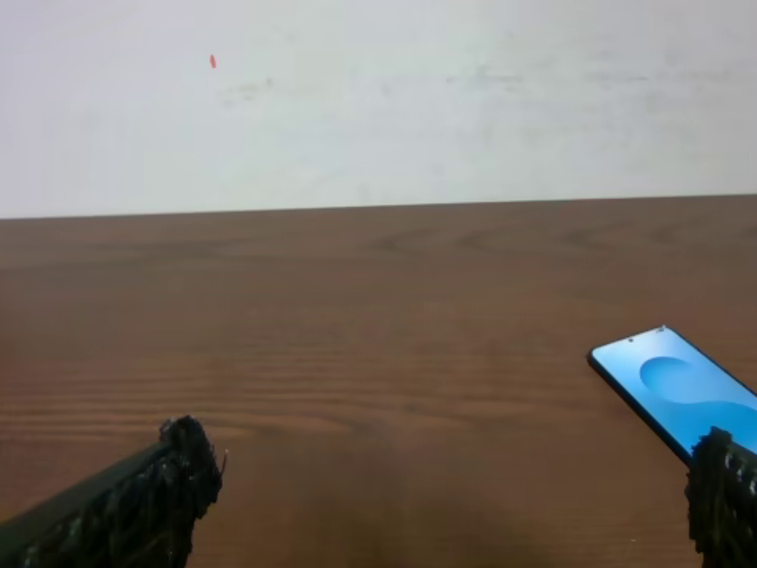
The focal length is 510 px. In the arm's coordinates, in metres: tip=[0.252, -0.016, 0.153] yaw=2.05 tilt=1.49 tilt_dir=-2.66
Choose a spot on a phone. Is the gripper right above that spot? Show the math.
Phone: at (675, 387)
Where the gripper would land: below the picture
Gap right in the picture ≈ 0.145 m
Gap up in the picture ≈ 0.188 m
Picture right, in the arm's axes = (cos(yaw), sin(yaw)) = (cos(2.05), sin(2.05)) = (-0.461, 0.887)
Picture up, in the arm's axes = (-sin(yaw), cos(yaw)) = (-0.887, -0.461)
Move = gap right × picture right + gap up × picture up = 0.145 × (-0.461, 0.887) + 0.188 × (-0.887, -0.461) = (-0.234, 0.042) m
Target = tip + move = (0.252, -0.016) + (-0.234, 0.042) = (0.018, 0.026) m
Distance to move = √((-0.234)² + 0.042²) = 0.238 m
Lined up (within 0.02 m)? 0.238 ≥ 0.02, so no
